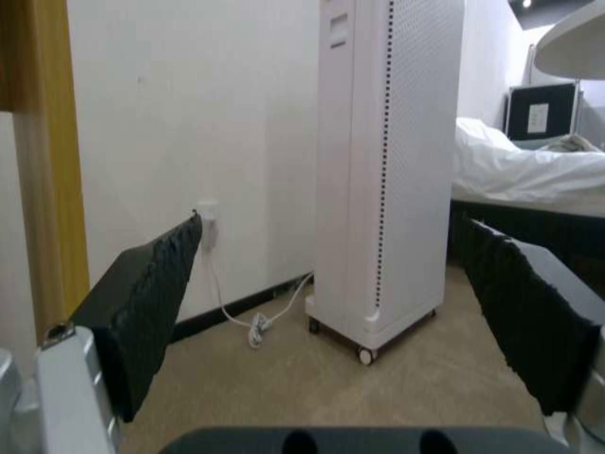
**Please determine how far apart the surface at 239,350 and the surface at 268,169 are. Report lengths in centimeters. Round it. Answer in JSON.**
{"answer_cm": 59}

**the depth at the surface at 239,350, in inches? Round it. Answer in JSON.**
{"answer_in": 43}

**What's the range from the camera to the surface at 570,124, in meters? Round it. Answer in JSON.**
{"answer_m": 3.70}

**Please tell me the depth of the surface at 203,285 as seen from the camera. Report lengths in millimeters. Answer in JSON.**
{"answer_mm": 1216}

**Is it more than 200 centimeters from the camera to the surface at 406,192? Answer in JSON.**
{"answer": false}

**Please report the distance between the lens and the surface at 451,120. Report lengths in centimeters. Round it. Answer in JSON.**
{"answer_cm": 118}

